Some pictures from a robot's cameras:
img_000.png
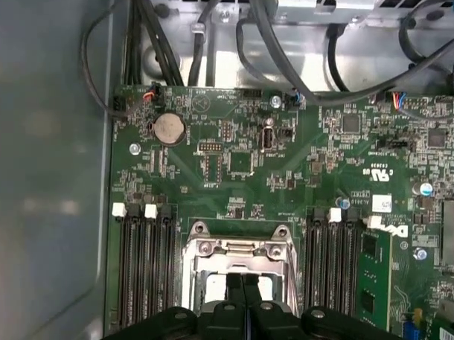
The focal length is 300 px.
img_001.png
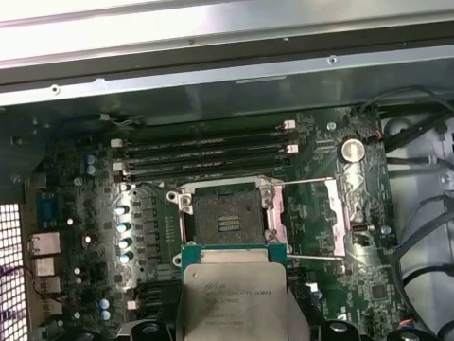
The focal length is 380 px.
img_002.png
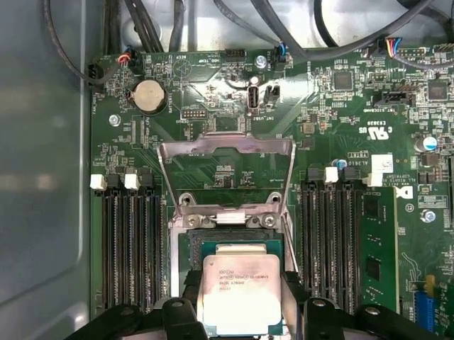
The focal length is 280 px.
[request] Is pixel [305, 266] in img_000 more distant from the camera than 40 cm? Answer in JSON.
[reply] {"result": false}
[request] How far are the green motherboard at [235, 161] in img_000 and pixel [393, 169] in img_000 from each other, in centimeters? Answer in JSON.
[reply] {"result_cm": 10.6}
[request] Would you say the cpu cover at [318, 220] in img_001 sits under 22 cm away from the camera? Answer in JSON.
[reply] {"result": false}
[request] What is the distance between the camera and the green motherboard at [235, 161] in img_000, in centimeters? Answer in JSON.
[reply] {"result_cm": 20.0}
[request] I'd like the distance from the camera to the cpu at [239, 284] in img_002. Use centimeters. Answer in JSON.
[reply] {"result_cm": 15.5}
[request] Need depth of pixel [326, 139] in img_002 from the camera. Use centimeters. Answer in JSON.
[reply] {"result_cm": 17.5}
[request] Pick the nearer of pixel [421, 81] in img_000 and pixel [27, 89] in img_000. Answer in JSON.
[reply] {"result": "pixel [27, 89] in img_000"}
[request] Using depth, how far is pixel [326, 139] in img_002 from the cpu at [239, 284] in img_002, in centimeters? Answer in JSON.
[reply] {"result_cm": 10.1}
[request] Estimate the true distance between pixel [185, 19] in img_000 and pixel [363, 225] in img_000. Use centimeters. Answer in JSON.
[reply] {"result_cm": 19.2}
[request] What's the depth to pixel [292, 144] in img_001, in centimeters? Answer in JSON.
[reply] {"result_cm": 31.9}
